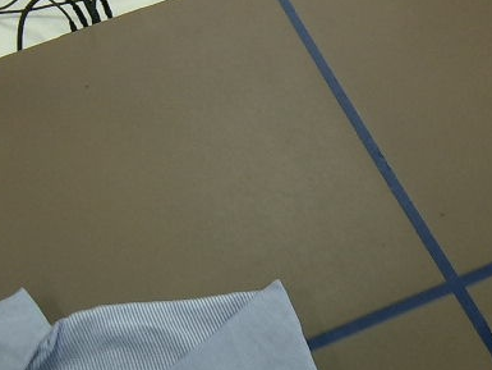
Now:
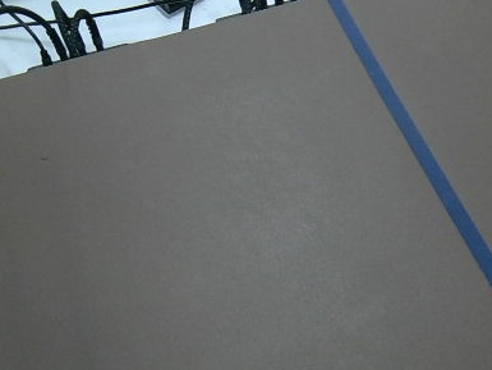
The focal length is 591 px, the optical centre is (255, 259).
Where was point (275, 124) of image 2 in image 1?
[231, 55]
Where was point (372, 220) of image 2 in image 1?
[291, 106]
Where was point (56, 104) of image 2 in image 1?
[90, 53]
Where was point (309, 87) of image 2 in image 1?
[252, 30]
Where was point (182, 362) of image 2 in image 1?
[181, 191]
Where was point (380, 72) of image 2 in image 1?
[297, 16]
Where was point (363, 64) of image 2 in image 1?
[286, 12]
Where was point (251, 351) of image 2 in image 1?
[221, 182]
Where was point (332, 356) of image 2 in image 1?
[267, 180]
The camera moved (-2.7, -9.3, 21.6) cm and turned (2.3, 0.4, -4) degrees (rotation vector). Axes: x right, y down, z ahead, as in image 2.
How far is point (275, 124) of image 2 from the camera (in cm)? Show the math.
In image 1: (231, 55)
Lens distortion: small
With the camera's turn undone = (231, 55) rotated by (-2.3, -0.4, 4) degrees = (240, 80)
Parallax in y = 80 - 124 = -44 px
Pixels from centre = 80 - 259 = -179 px
Depth = (focal length * move down - pixels from centre * move ahead) / parallax = (591 * (-9.3) - (-179) * 21.6) / (-44) = (-5496.3 - (-3866.4)) / (-44) = -1629.9 / (-44) = 37.0 cm
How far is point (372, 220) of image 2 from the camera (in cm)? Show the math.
In image 1: (291, 106)
Lens distortion: small
With the camera's turn undone = (291, 106) rotated by (-2.3, -0.4, 4) degrees = (296, 134)
Parallax in y = 134 - 220 = -86 px
Pixels from centre = 134 - 259 = -125 px
Depth = (focal length * move down - pixels from centre * move ahead) / parallax = (591 * (-9.3) - (-125) * 21.6) / (-86) = (-5496.3 - (-2700)) / (-86) = -2796.3 / (-86) = 32.5 cm
